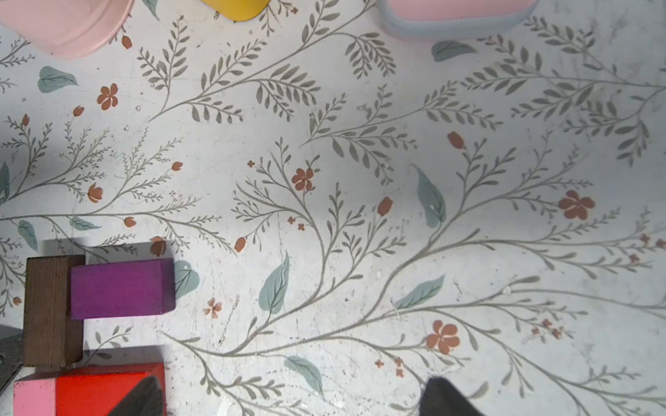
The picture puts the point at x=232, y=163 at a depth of 0.212 m.
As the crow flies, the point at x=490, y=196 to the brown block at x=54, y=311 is 0.254 m.
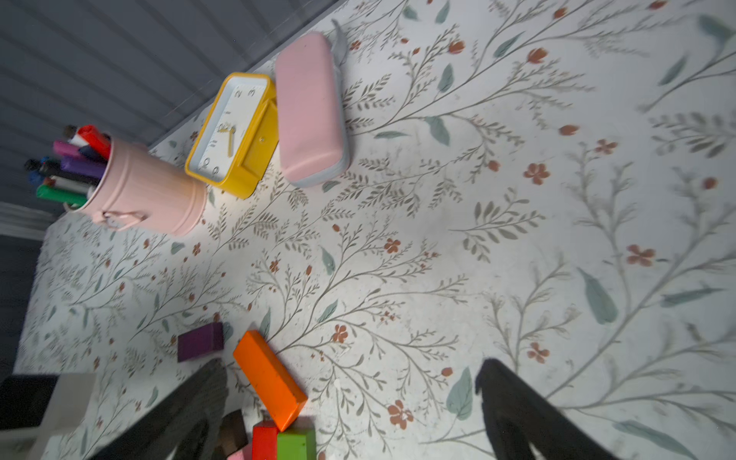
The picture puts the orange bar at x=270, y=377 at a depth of 0.243 m.
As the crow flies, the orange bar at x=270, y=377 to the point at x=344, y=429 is 0.079 m.
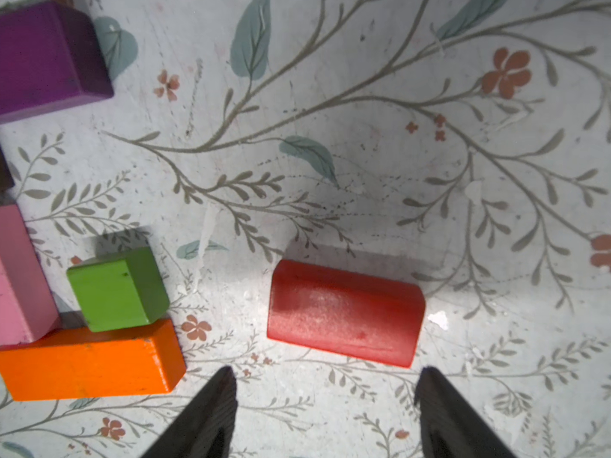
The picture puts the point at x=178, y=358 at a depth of 0.151 m.
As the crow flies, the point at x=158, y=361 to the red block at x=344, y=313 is 0.090 m.
